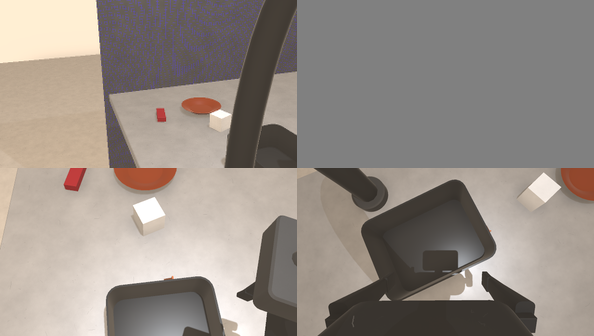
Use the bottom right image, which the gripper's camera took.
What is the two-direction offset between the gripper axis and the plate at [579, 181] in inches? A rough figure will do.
Shift it 13 inches to the right and 7 inches up.
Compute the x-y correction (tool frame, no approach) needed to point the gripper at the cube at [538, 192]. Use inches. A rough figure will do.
Adjust 8 inches to the right and 5 inches up.
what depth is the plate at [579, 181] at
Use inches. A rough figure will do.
The plate at [579, 181] sits about 12 inches away.
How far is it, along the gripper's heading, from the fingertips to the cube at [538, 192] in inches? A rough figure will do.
5 inches ahead.
